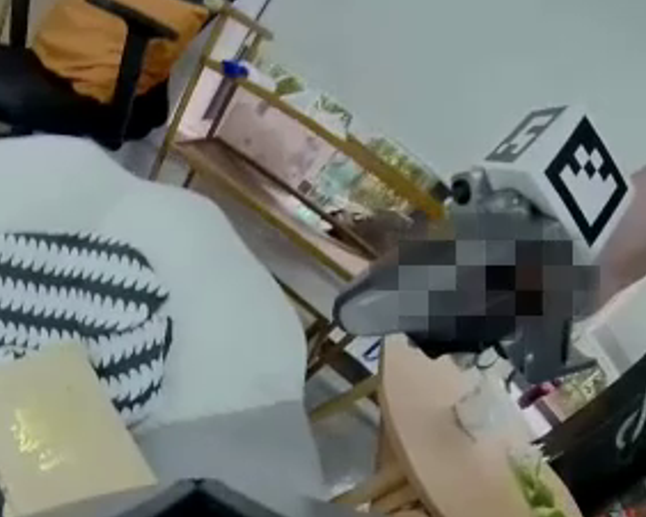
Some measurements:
(1) Verify: pixel (253,268) has smaller depth from the camera than the book seen at (58,424). True or false?
Solution: False.
(2) what is distance of pixel (3,481) to the camera
I need it in centimeters. Just the number.
Solution: 20.1
(3) Please determine whether pixel (427,492) is closer to the camera than pixel (367,191). True or false?
Solution: True.
(4) For this image, determine the depth of pixel (182,472). I need it in centimeters. Just the number.
Solution: 38.4
(5) From pixel (257,451), how far is the book seen at (58,424)? I need it in centimeters. Just the number.
Solution: 28.5
(6) quick q: pixel (273,362) farther from cam than pixel (257,451)? True or false?
Solution: True.
(7) How far does pixel (253,268) sit from pixel (3,481)? I need it in centimeters. Just the number.
Solution: 52.0
